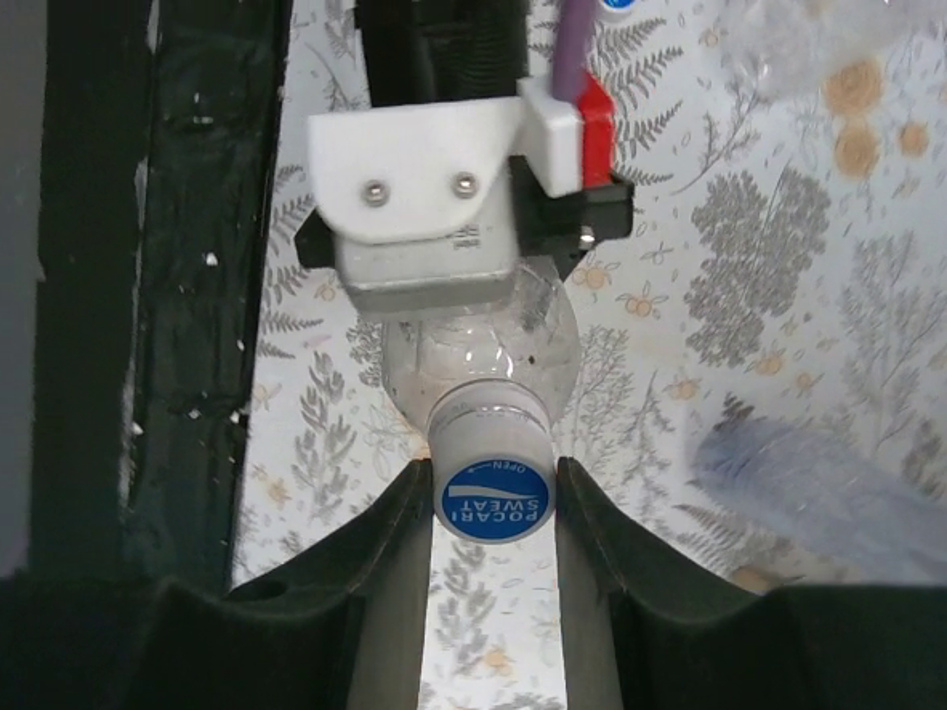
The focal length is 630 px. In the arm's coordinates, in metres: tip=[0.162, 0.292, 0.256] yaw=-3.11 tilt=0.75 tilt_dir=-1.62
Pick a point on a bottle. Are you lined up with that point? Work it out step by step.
Bottle: at (481, 380)
Going straight down, the gripper lands at: (496, 472)
Gap right in the image ≈ -0.002 m
Gap up in the image ≈ 0.020 m
Image right, in the arm's axes = (cos(yaw), sin(yaw)) = (cos(-3.11), sin(-3.11)) = (-1.000, -0.032)
Image up, in the arm's axes = (-sin(yaw), cos(yaw)) = (0.032, -1.000)
Move = gap right * image right + gap up * image up = -0.002 * (-1.000, -0.032) + 0.020 * (0.032, -1.000) = (0.003, -0.020) m
Goal = tip + move = (0.162, 0.292) + (0.003, -0.020) = (0.165, 0.272) m
Distance to move = sqrt(0.003^2 + (-0.020)^2) = 0.02022 m
Lined up (within 0.02 m)? 0.02022 >= 0.02, so no
